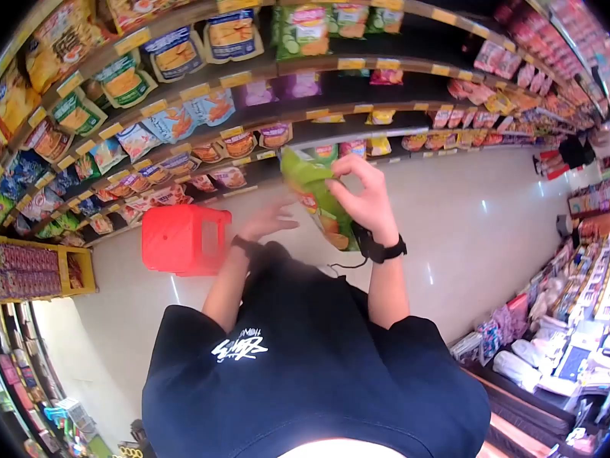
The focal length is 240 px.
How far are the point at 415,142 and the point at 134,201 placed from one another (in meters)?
1.686

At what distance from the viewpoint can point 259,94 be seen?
70.9 centimetres

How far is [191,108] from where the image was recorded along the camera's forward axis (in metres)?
0.632

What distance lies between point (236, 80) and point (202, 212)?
646mm

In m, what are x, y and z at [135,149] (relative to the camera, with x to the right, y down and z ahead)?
(-0.616, -0.291, 0.654)

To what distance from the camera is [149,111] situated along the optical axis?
0.488 m

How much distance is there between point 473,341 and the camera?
3.802ft

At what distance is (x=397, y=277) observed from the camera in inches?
13.89

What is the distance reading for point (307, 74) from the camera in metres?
0.689

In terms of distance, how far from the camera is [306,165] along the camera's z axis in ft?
1.198

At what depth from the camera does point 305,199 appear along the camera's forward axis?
40.1cm

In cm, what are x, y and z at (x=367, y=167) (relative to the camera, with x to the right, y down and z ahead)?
(8.4, -8.4, 30.2)

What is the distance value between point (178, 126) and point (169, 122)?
4.2 centimetres

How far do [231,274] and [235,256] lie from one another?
0.123 ft

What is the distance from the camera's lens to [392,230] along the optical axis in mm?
334

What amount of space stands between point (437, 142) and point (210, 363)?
1.701 metres

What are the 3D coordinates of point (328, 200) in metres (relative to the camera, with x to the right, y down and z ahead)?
(0.036, -0.044, 0.359)
